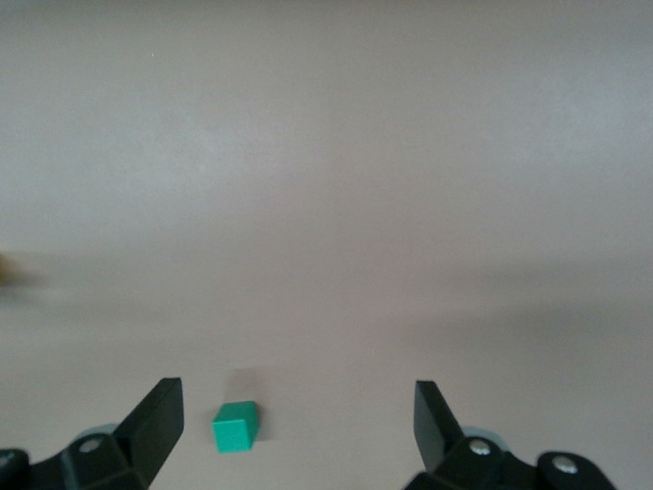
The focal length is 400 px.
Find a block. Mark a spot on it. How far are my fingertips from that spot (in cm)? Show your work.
Where the fingertips would meet: at (303, 390), depth ≈ 16.4 cm
Block: at (237, 419), depth ≈ 54.3 cm
Ahead = object depth − fingertip depth = 54.3 − 16.4 = 37.9 cm
Right of the fingertips ≈ -11.6 cm
Down from the fingertips ≈ 17.9 cm
Total distance = √(ahead² + right² + down²) = √(37.9² + (-11.6)² + 17.9²) = 43.5 cm
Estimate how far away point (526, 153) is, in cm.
52.0
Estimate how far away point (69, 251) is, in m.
0.57
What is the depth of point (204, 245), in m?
0.56
